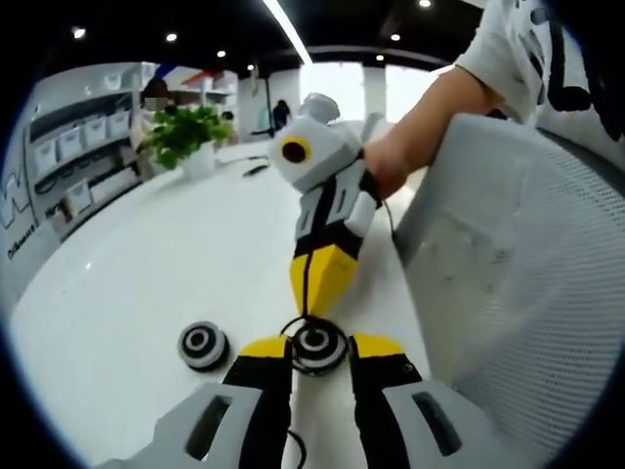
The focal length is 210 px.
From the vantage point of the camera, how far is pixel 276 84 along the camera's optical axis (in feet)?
12.223

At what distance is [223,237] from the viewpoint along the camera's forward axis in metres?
0.285

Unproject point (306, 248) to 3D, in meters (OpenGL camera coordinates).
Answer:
(-0.009, -0.007, -0.165)

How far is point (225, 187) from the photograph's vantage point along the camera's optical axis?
1.684 feet

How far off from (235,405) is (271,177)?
55.5cm

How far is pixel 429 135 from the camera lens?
0.203m

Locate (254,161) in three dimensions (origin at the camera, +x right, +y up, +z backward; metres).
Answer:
(-0.255, 0.317, -0.767)

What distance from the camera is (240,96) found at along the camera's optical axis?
351.0 cm

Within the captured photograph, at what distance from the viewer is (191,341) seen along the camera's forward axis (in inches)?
4.86

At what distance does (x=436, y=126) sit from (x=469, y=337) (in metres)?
0.235

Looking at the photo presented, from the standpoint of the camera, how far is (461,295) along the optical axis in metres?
0.161

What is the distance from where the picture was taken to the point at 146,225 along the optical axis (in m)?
0.355

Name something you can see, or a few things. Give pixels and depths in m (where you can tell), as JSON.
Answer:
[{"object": "thin black rubber ring", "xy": [291, 323]}, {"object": "wheel", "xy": [319, 344], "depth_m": 0.127}]

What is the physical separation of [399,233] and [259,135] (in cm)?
198.8

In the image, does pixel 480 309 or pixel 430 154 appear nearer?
pixel 480 309

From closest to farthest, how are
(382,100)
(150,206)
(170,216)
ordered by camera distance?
1. (170,216)
2. (150,206)
3. (382,100)

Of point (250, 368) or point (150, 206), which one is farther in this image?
point (150, 206)

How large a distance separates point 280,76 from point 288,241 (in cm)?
511.0
